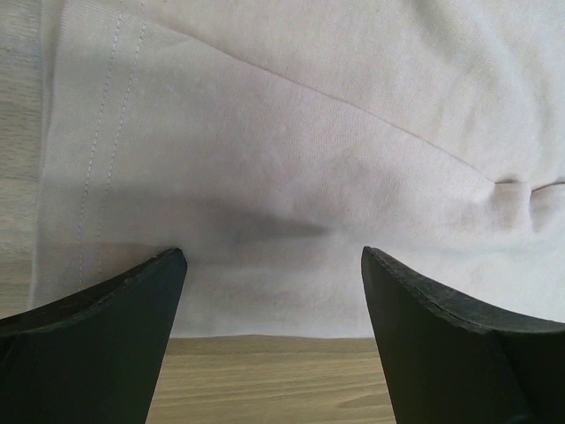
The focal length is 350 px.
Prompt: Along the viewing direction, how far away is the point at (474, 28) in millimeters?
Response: 156 mm, roughly.

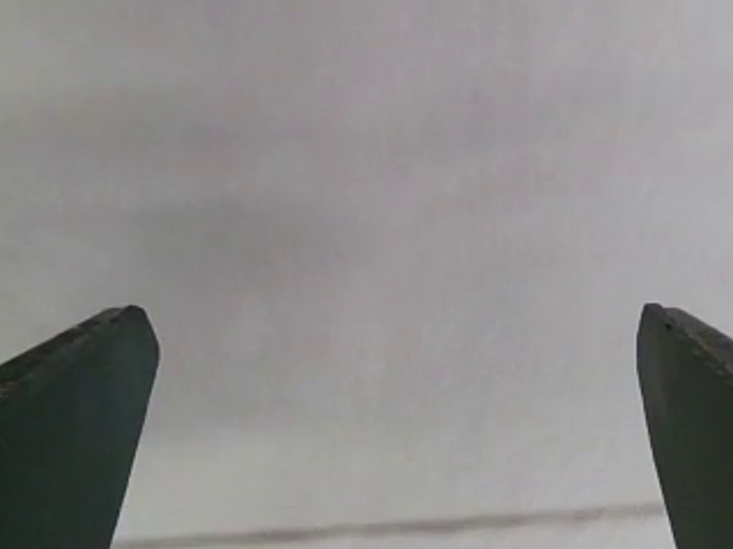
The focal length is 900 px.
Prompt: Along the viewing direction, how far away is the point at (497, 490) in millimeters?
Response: 271 mm, roughly.

